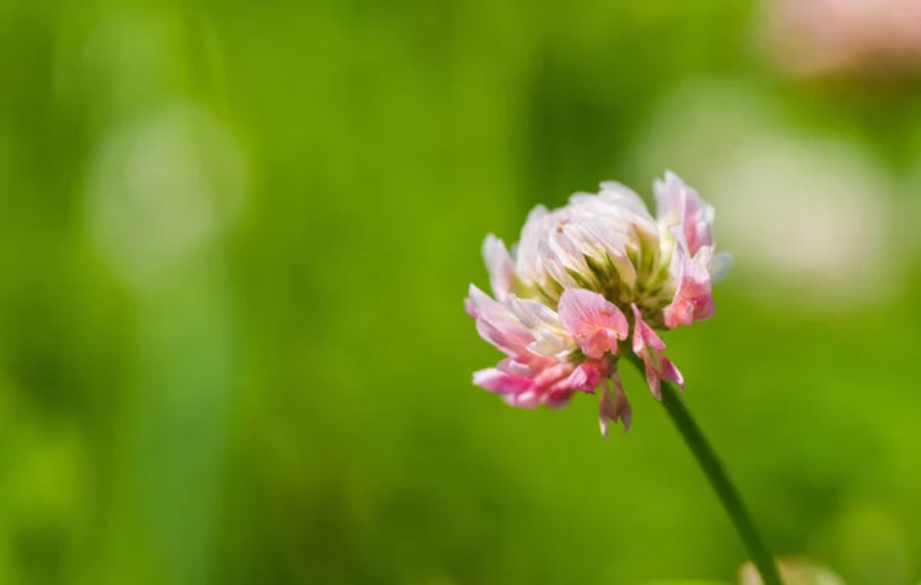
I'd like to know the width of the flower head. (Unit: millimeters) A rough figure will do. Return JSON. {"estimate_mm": 22}
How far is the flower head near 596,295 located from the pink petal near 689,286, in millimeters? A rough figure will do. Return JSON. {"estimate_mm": 8}
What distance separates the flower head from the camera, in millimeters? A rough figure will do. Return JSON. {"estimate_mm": 140}
